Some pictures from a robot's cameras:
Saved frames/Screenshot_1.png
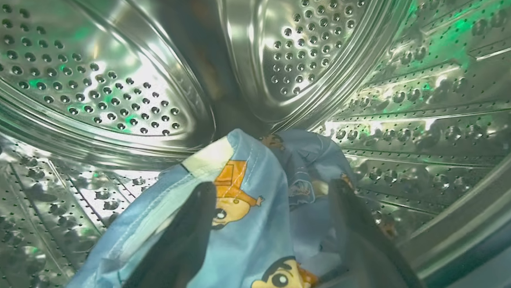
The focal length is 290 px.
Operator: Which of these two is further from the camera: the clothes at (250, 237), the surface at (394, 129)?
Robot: the surface at (394, 129)
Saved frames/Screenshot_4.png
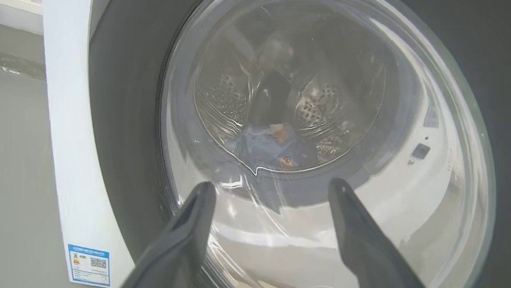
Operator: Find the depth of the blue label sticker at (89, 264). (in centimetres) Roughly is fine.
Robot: 52 centimeters
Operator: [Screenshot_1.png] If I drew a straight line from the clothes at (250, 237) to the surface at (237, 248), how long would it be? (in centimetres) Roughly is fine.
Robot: 1 centimeter
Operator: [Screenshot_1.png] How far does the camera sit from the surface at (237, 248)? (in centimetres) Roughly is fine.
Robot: 15 centimeters
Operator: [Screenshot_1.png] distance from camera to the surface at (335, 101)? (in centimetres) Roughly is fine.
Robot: 32 centimeters
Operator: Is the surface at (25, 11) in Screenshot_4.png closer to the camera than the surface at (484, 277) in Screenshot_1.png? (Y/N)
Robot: N
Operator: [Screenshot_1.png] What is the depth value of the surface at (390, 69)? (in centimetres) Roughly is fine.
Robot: 27 centimeters
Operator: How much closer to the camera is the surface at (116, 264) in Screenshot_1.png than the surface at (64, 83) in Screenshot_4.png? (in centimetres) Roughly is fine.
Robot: 19 centimeters
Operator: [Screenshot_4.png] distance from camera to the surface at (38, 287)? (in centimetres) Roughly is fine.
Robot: 54 centimeters
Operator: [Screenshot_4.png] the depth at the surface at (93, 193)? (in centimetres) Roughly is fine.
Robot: 43 centimeters
